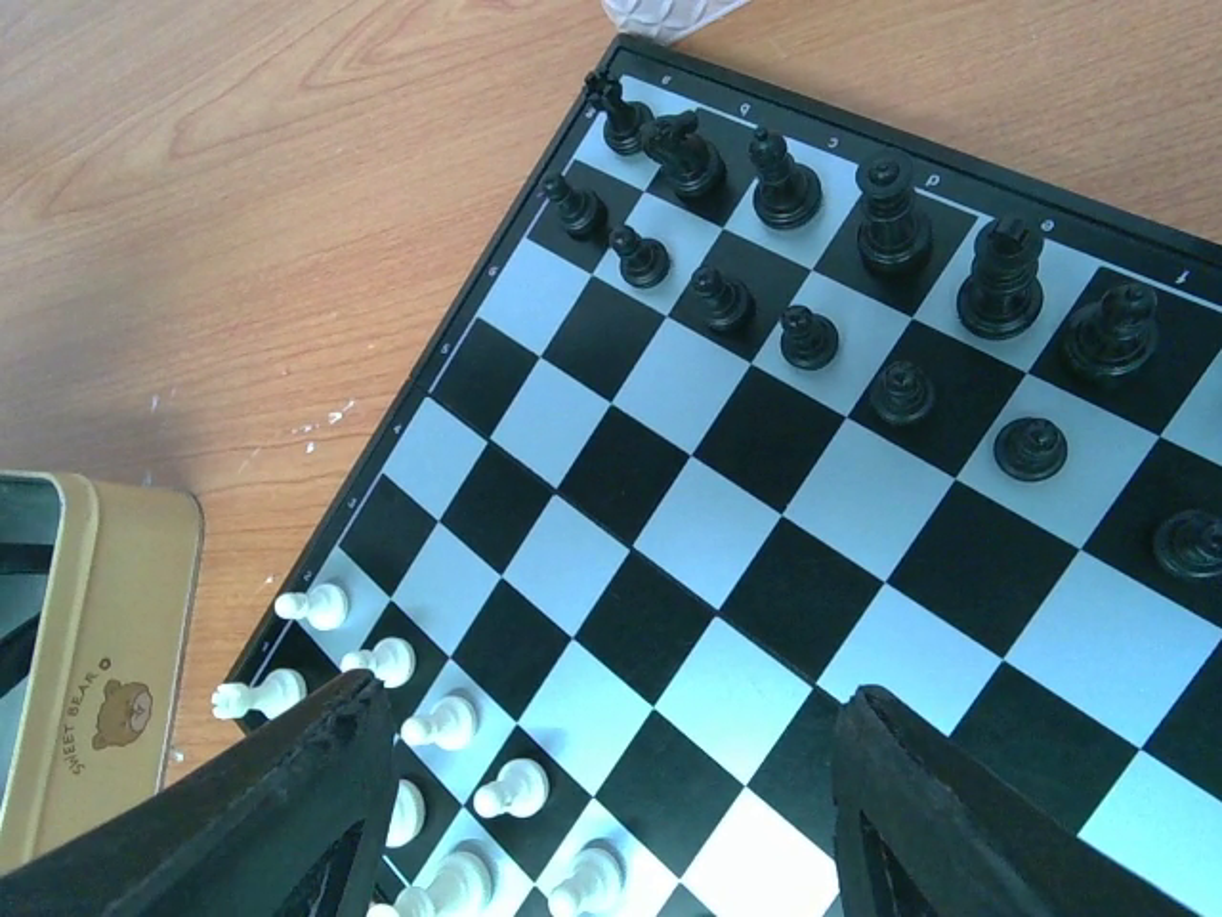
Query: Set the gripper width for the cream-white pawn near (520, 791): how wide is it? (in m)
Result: Approximately 0.014 metres
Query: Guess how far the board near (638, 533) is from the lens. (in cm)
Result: Approximately 22.0 centimetres
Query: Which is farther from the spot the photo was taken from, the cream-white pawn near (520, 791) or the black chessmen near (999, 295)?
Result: The cream-white pawn
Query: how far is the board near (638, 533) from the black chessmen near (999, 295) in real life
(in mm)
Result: Approximately 113 millimetres
